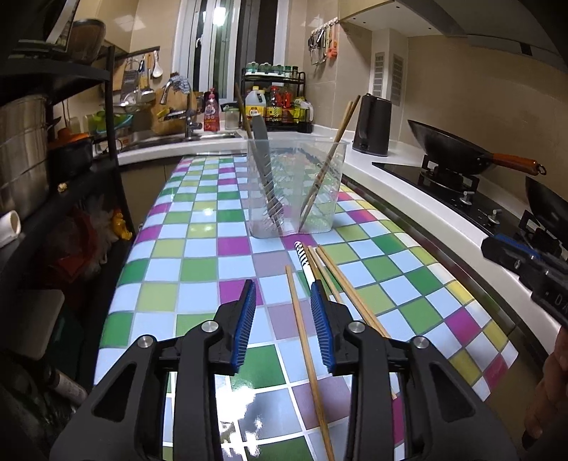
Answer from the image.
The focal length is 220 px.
Operator: How far does the point at (x=368, y=181) lie from the point of view of this shot? No need to be exact. Answer in a sentence.
Robot: Looking through the camera, the point at (x=368, y=181) is about 516 mm away.
Operator: What's the z-distance of the point at (x=422, y=239) from the camera? No need to be exact. Answer in a sentence.
Robot: The estimated depth of the point at (x=422, y=239) from the camera is 379 mm.
Operator: Tell me how far into the scene the point at (x=322, y=189) sits, measured from the camera. No need to be exact. Answer in a sentence.
Robot: The point at (x=322, y=189) has a depth from the camera of 334 mm.
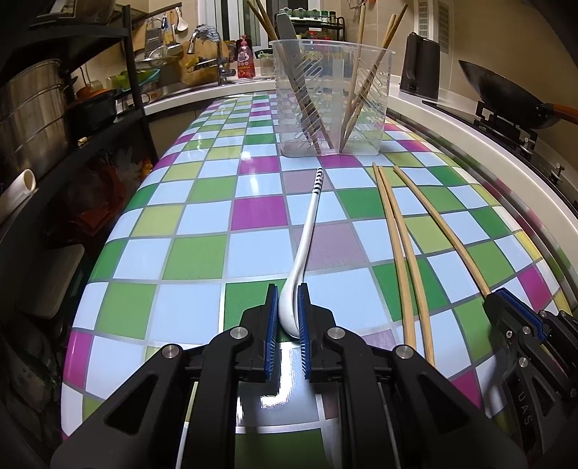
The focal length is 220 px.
Operator: How far does the point at (x=414, y=128) lie from the point of view of this shot? No need to be exact. Answer in a sentence.
Robot: Looking through the camera, the point at (x=414, y=128) is about 409 mm away.
Operator: What's the z-distance of the point at (x=275, y=55) from the camera? No need to be exact. Answer in a sentence.
Robot: The estimated depth of the point at (x=275, y=55) from the camera is 189 mm.
Operator: Tell me how far into the scene the point at (x=377, y=236) sits, measured from the camera. No need to be exact. Answer in a sentence.
Robot: The point at (x=377, y=236) has a depth from the camera of 169 mm.
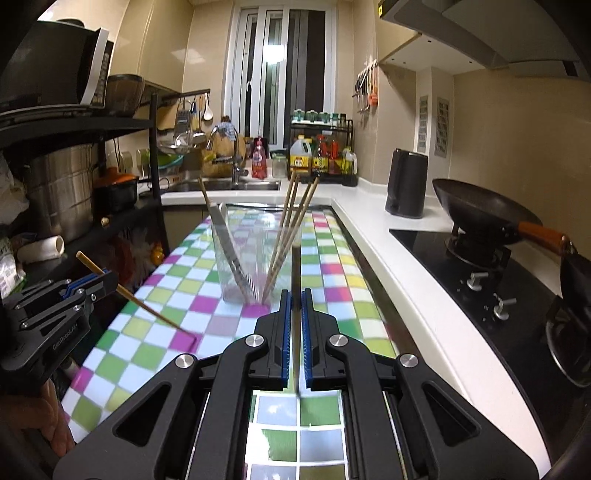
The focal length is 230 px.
Operator: How far does the point at (x=142, y=148) lie from the point of view of this shot? No need to be exact. Answer in a sentence.
Robot: Looking through the camera, the point at (x=142, y=148) is about 1168 mm away.
Operator: What's the z-distance of the point at (x=444, y=310) from the camera? No need to be exact. Answer in a sentence.
Robot: The estimated depth of the point at (x=444, y=310) from the camera is 300 mm.
Operator: Tell me how far into the scene the point at (x=275, y=255) sits, measured from the camera. No need to be exact. Answer in a sentence.
Robot: The point at (x=275, y=255) has a depth from the camera of 364 mm.
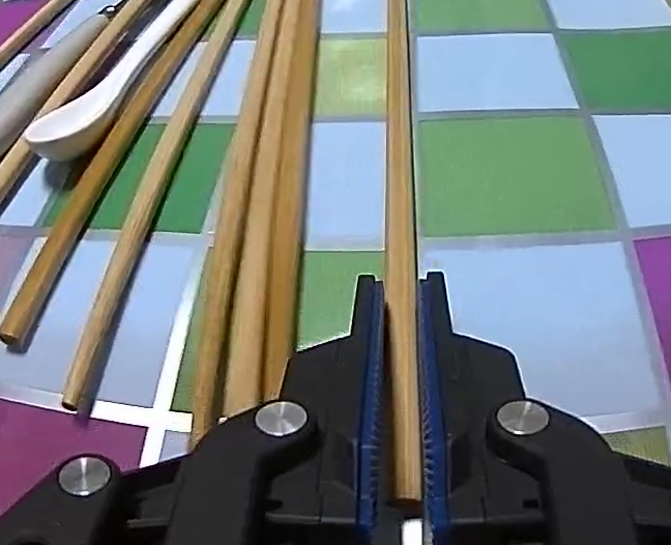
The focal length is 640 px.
Operator: How far does the point at (x=645, y=159) lie from the point of view of this shot? No need to be exact. Answer in a sentence.
Robot: Looking through the camera, the point at (x=645, y=159) is about 155 mm away.
Operator: What's the z-distance of the point at (x=652, y=165) from the camera? No need to be exact. Answer in a sentence.
Robot: The estimated depth of the point at (x=652, y=165) from the camera is 153 mm.
Operator: Tell me how far into the scene the point at (x=169, y=178) sits, measured from the camera. No need to be exact. Answer in a sentence.
Robot: The point at (x=169, y=178) has a depth from the camera of 169 mm.
